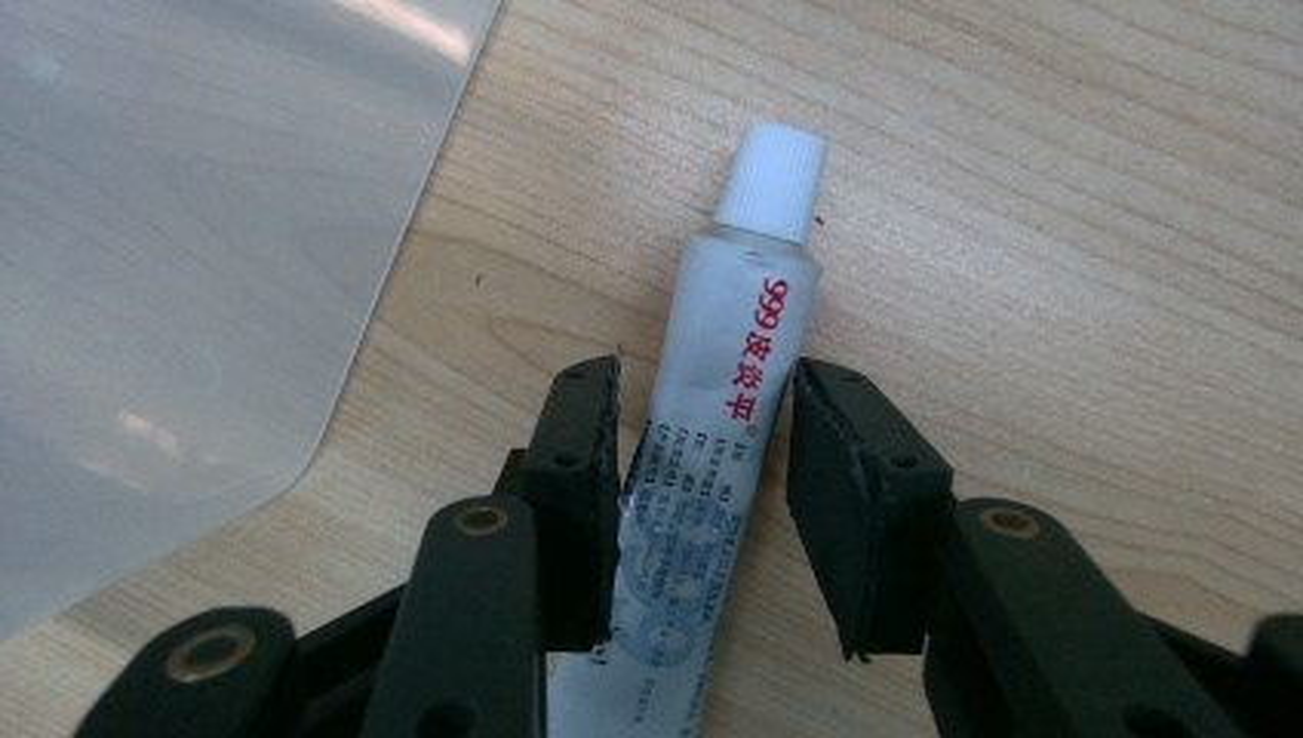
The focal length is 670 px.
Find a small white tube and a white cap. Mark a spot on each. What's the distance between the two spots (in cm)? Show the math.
Small white tube: at (625, 690), depth ≈ 9.4 cm
White cap: at (772, 192), depth ≈ 8.9 cm
Difference in the image plane ≈ 7.1 cm
Depth difference = 9.4 − 8.9 = 0.5 cm
Straight-line distance = √(difference in the image plane² + depth difference²) = √(7.1² + 0.5²) = 7.1 cm
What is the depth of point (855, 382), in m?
0.088
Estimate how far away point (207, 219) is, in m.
0.125
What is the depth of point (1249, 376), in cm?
11.4
